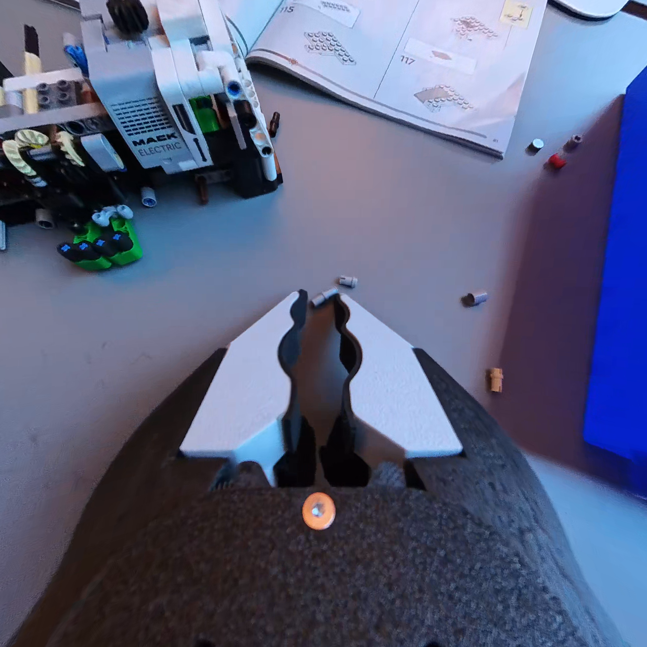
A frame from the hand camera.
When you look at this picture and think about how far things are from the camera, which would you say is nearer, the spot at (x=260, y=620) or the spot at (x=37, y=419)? The spot at (x=260, y=620).
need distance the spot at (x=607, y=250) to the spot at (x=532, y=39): About 18.2 cm.
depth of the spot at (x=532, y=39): About 21.2 cm.
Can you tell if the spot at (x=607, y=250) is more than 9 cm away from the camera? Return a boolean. True
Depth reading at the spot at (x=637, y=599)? About 12.5 cm.
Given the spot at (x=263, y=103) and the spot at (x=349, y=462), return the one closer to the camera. The spot at (x=349, y=462).
